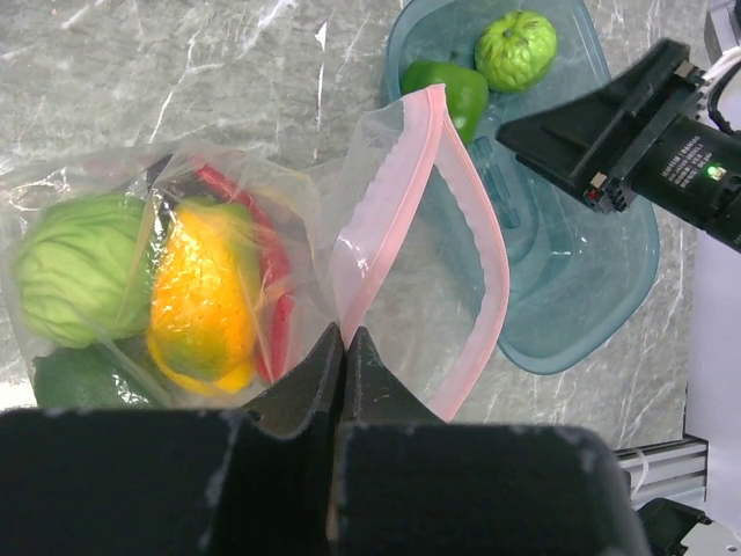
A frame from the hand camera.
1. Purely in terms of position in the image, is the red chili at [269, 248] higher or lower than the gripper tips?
Higher.
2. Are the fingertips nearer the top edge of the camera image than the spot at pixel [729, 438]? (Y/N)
Y.
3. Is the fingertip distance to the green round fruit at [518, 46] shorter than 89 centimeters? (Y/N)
Y.
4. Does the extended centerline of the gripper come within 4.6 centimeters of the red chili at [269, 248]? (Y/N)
N.
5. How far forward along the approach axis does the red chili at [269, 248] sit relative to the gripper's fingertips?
114 millimeters.
